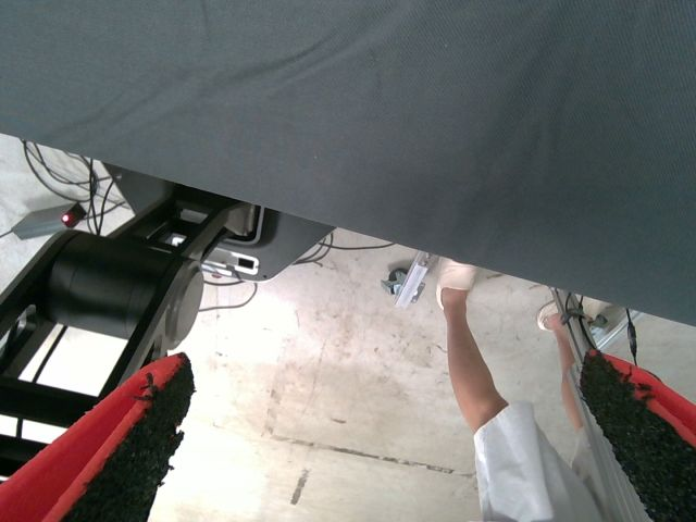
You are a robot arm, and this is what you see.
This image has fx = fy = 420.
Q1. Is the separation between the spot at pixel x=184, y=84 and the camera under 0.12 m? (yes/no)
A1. No.

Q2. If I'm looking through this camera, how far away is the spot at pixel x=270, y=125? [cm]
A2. About 20.4 cm.

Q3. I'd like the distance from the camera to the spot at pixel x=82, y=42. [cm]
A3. Estimated at 18.6 cm.

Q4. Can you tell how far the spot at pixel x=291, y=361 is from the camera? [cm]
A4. Depth: 174.5 cm.

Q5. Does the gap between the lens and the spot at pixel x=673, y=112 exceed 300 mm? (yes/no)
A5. No.

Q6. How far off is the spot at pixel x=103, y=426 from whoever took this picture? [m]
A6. Its depth is about 0.070 m.

